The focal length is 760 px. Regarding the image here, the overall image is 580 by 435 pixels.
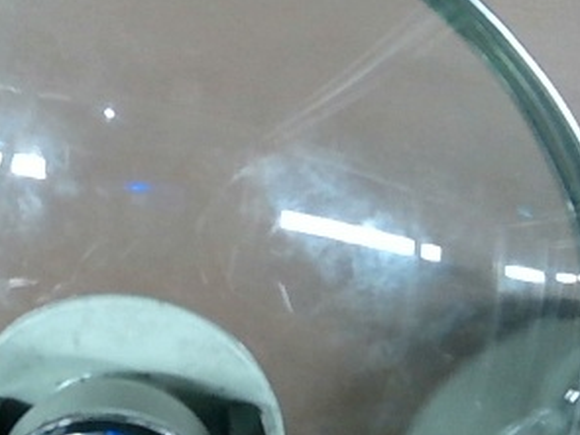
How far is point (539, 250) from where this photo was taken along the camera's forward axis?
0.228 metres

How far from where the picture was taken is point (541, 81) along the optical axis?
0.185 m

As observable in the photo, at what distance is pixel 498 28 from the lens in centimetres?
18.1

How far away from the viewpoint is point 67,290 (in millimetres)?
246

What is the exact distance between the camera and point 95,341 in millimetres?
155

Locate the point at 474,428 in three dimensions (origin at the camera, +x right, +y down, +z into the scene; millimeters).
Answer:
(52, 61, 235)

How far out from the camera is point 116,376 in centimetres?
15.3

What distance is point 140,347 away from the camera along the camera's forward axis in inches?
6.16

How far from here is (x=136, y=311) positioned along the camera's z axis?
0.158 metres

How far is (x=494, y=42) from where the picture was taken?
0.595 ft
